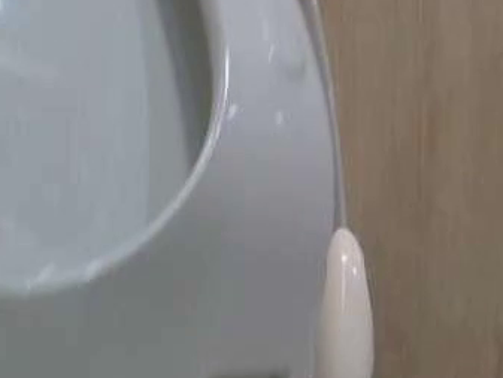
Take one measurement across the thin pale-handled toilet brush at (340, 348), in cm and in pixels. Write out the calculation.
True size ≈ 2.1 cm
Edges: (317, 346), (374, 351)
Size in pixels = sqrt((374 - 317)^2 + (351 - 346)^2) = 57 px
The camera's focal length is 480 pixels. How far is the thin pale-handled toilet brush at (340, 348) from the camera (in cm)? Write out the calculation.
Depth = focal length * true size / size in pixels = 480 * 2.1 / 57 = 17.7 cm
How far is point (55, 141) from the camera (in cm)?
27.4
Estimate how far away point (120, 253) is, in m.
0.224
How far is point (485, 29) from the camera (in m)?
0.586
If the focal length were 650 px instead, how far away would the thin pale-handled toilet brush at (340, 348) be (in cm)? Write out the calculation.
Depth = focal length * true size / size in pixels = 650 * 2.1 / 57 = 23.9 cm
